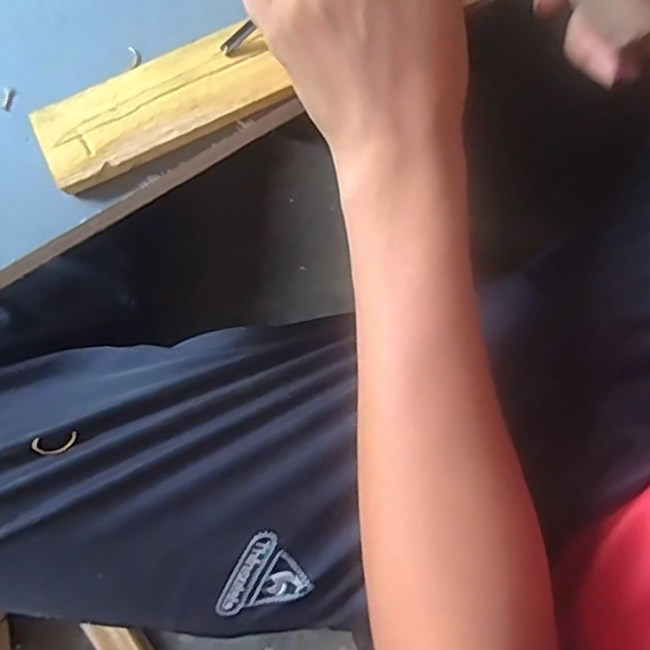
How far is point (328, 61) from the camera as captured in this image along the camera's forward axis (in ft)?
0.763

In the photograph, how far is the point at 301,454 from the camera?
1.133 ft

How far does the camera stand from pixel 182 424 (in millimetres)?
350

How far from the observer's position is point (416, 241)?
245 mm

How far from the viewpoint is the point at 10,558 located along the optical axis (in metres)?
0.349

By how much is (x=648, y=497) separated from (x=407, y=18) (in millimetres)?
239

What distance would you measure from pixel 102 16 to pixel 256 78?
0.309 feet

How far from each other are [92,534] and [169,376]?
0.303 ft

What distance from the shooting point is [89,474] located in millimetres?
345

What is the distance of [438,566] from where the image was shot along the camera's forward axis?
0.778 ft

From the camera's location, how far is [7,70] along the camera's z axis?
0.940 ft

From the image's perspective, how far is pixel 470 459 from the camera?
0.243 metres

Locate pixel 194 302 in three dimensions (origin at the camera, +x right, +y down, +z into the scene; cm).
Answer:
(-10.9, -2.2, 50.5)

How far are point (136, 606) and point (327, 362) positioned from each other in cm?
18.0

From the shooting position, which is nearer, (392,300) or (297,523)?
(392,300)

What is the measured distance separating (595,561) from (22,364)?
0.342 m

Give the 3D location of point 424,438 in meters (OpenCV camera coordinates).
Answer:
(0.040, 0.044, 0.245)

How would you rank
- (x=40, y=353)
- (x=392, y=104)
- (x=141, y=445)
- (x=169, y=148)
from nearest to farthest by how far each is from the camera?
(x=392, y=104)
(x=169, y=148)
(x=141, y=445)
(x=40, y=353)

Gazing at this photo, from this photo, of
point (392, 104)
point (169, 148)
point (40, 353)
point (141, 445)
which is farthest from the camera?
point (40, 353)

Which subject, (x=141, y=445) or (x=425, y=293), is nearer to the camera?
(x=425, y=293)

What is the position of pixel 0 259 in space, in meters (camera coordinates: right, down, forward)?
(-0.151, -0.032, 0.279)

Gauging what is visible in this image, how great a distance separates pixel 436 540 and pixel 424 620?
0.091 ft
